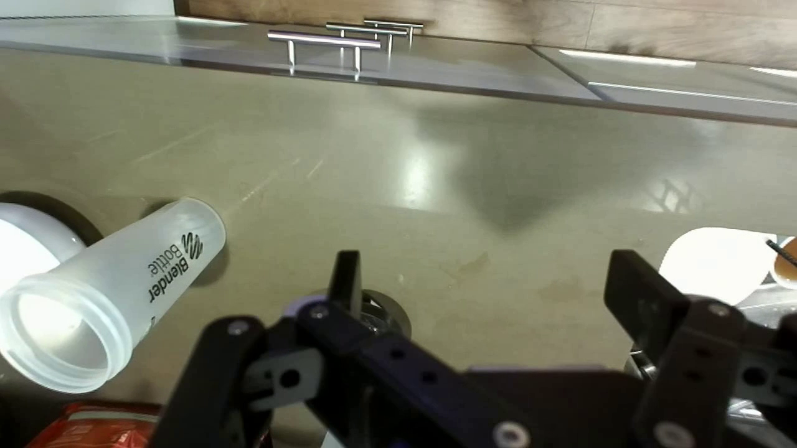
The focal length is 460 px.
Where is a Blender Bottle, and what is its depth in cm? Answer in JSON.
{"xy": [146, 267], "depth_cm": 36.4}
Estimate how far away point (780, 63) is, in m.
1.204
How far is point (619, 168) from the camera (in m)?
0.404
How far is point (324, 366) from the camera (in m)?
0.107
